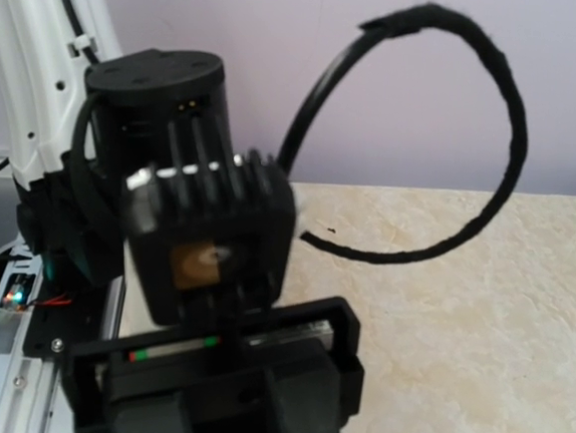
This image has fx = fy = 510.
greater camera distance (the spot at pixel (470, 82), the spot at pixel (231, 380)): the spot at pixel (470, 82)
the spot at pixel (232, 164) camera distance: 99 millimetres
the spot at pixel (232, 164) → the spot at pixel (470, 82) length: 617 millimetres
